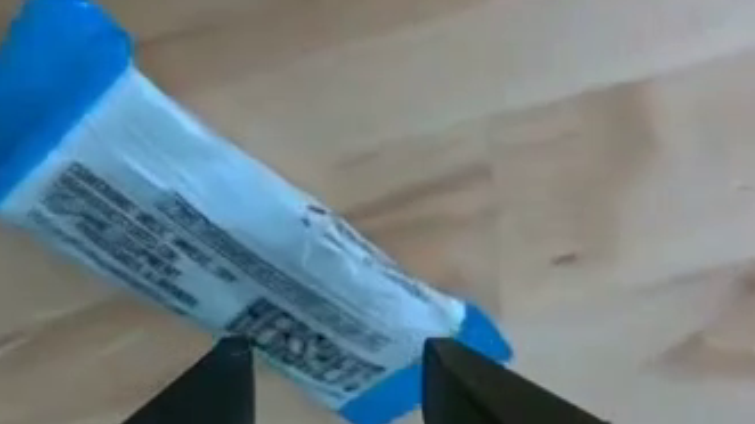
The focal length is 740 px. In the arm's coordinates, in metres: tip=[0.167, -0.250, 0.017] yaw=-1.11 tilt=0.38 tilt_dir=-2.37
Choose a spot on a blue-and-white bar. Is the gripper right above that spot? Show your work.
Blue-and-white bar: pixel (199, 267)
Spot straight below the gripper: (330, 321)
Error right in the picture ≈ -0.020 m
Error up in the picture ≈ 0.012 m
Picture right, in the arm's axes = (cos(yaw), sin(yaw)) = (cos(-1.11), sin(-1.11)) = (0.445, -0.896)
Picture up, in the arm's axes = (-sin(yaw), cos(yaw)) = (0.896, 0.445)
Move = error right * picture right + error up * picture up = -0.020 * (0.445, -0.896) + 0.012 * (0.896, 0.445) = (0.002, 0.023) m
Goal = tip + move = (0.167, -0.250) + (0.002, 0.023) = (0.169, -0.227) m
Distance to move = sqrt(0.002^2 + 0.023^2) = 0.023 m
Lined up (within 0.02 m)? 0.023 >= 0.02, so no
